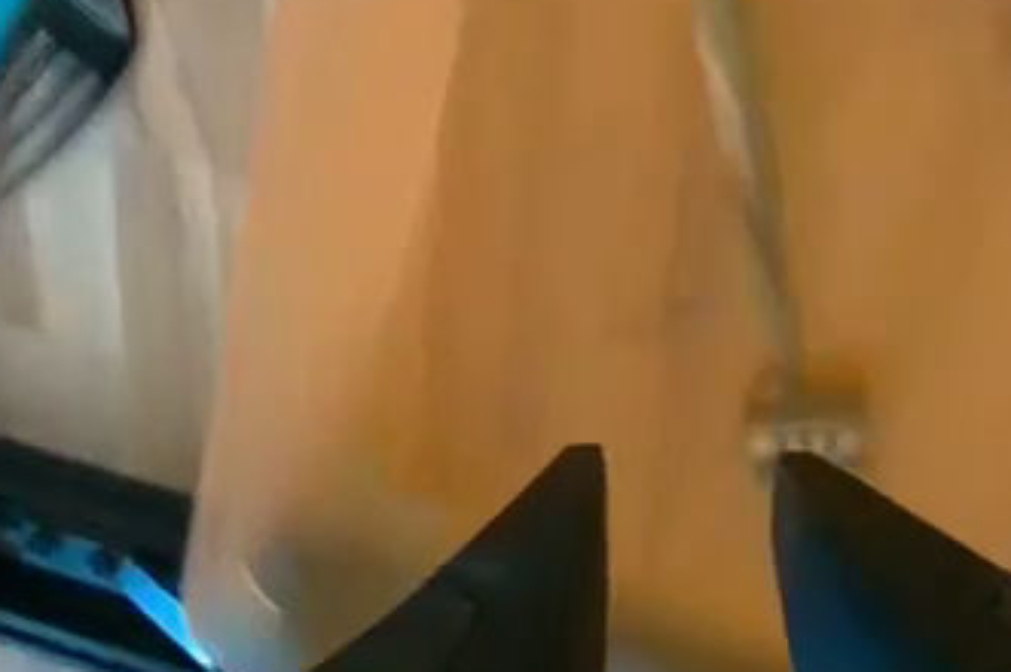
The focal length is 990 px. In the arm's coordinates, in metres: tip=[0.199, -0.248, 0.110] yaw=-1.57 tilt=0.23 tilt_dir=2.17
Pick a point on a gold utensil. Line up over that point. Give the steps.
Gold utensil: pixel (737, 126)
Where the gripper would land: (754, 165)
Gap right in the picture ≈ -0.004 m
Gap up in the picture ≈ 0.008 m
Picture right, in the arm's axes = (cos(yaw), sin(yaw)) = (cos(-1.57), sin(-1.57)) = (0.001, -1.000)
Picture up, in the arm's axes = (-sin(yaw), cos(yaw)) = (1.000, 0.001)
Move = gap right × picture right + gap up × picture up = -0.004 × (0.001, -1.000) + 0.008 × (1.000, 0.001) = (0.008, 0.004) m
Goal = tip + move = (0.199, -0.248) + (0.008, 0.004) = (0.207, -0.244) m
Distance to move = √(0.008² + 0.004²) = 0.009 m
Lined up to begin with (within 0.02 m)? 0.009 < 0.02, so yes
